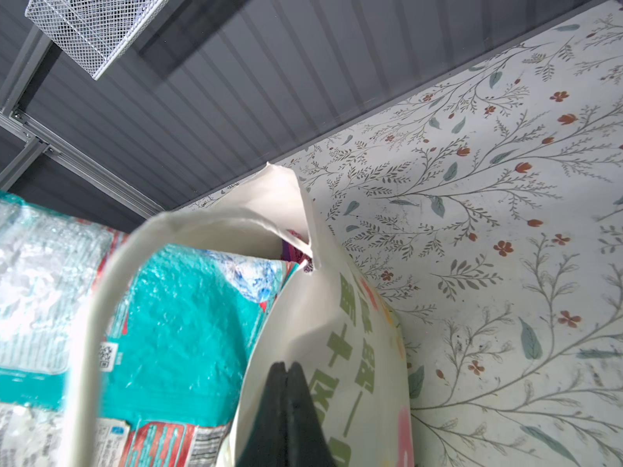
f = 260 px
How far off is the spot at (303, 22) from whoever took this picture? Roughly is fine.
Maybe 18 inches.
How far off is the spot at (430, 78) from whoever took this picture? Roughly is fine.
Maybe 21 inches.
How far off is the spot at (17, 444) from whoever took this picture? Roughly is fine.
Maybe 4 inches.
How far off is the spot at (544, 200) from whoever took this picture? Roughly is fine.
Maybe 12 inches.
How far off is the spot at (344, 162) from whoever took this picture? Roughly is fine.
Maybe 20 inches.
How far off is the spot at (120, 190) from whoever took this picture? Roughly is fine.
Maybe 32 inches.
